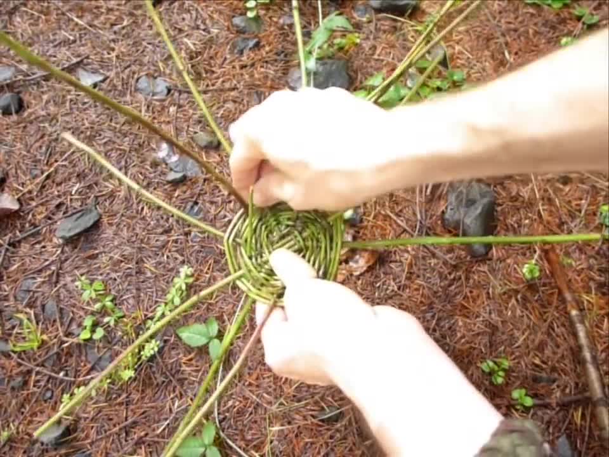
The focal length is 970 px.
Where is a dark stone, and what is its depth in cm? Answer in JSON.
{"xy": [471, 212], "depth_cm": 90.7}
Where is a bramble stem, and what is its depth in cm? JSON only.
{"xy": [132, 348], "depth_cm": 71.7}
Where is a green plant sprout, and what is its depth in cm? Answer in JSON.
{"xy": [202, 336], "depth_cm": 84.0}
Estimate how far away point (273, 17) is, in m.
0.981
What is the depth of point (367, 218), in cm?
90.9
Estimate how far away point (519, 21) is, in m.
1.002
